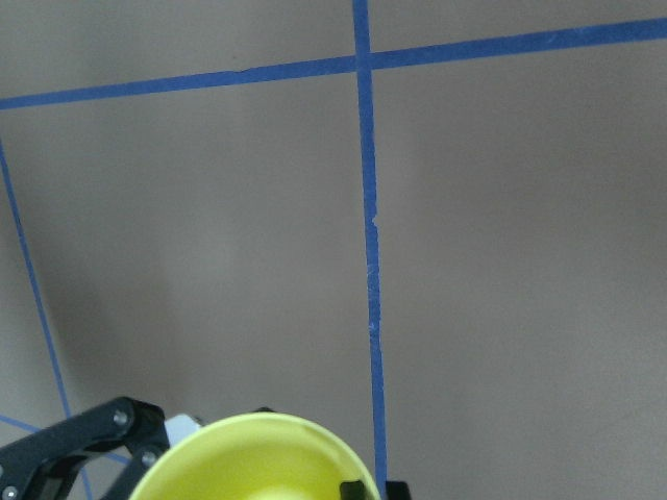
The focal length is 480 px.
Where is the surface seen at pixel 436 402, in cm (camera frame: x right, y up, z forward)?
(7.6, -11.5, 35.7)

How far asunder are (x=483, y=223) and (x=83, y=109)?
0.351 meters

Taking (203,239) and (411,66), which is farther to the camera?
(203,239)

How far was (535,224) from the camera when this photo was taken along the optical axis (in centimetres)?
29.3

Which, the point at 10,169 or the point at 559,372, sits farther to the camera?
the point at 10,169

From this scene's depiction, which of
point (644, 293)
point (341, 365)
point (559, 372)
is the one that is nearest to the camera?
point (644, 293)

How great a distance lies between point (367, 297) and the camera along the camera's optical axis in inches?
14.01

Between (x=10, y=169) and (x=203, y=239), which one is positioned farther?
(x=10, y=169)

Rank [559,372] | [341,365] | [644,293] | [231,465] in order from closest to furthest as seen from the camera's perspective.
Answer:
1. [231,465]
2. [644,293]
3. [559,372]
4. [341,365]

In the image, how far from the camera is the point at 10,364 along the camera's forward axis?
1.949 feet

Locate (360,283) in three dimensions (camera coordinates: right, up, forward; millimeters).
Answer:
(19, -26, 355)

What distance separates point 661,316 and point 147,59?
15.67 inches

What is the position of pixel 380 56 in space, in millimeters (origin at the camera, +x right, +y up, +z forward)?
(30, 121, 302)

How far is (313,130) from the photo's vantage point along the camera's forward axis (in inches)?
13.23

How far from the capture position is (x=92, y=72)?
40.5 cm

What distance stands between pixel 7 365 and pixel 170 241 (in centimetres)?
35.2

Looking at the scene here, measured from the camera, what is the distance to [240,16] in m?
0.334

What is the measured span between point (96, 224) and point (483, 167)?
35.7cm

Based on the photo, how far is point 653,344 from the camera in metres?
0.284

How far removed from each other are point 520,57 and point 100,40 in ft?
1.068

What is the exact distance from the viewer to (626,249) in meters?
0.276

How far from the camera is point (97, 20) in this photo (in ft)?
1.270

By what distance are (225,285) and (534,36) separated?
11.45 inches
